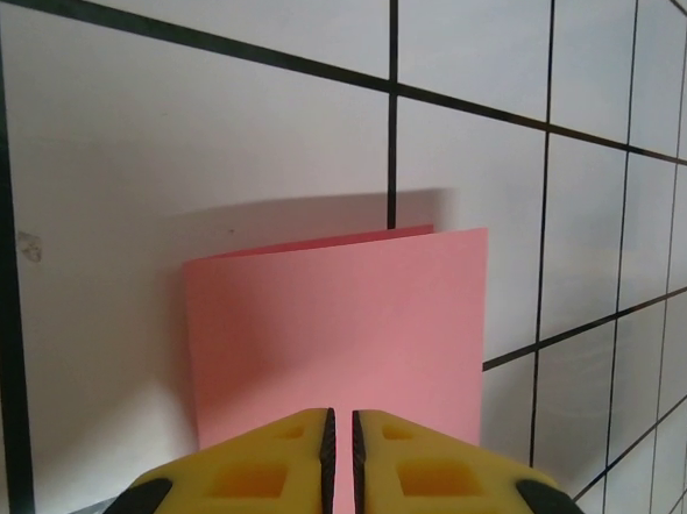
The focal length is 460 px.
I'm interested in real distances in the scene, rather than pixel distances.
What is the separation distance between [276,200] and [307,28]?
46 millimetres

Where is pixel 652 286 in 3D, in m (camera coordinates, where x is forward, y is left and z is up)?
(0.322, -0.217, -0.021)

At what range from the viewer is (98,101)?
0.291 ft

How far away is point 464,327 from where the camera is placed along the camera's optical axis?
166mm

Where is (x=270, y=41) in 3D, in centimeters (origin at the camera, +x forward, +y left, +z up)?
(11.2, 1.8, 5.3)

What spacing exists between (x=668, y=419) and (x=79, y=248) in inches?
17.65

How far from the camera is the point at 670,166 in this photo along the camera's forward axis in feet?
1.07

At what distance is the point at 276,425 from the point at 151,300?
4.0 centimetres

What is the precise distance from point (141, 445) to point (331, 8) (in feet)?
0.39

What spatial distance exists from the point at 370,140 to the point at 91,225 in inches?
3.13

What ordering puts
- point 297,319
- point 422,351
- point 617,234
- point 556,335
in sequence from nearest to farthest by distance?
point 297,319, point 422,351, point 556,335, point 617,234

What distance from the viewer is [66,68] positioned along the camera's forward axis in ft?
0.28

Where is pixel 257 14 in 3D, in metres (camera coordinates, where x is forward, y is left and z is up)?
(0.109, 0.020, 0.058)

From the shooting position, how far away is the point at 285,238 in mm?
119

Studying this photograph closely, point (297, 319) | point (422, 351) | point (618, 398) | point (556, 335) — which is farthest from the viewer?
point (618, 398)

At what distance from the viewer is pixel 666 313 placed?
34.8cm

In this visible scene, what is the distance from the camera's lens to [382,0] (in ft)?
0.44

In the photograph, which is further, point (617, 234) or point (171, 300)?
point (617, 234)

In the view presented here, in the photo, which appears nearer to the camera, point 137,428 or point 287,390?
point 137,428

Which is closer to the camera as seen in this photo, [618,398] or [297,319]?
[297,319]

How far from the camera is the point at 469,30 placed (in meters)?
0.16

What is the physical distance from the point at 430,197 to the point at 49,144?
11.0cm

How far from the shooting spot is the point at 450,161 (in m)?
0.16
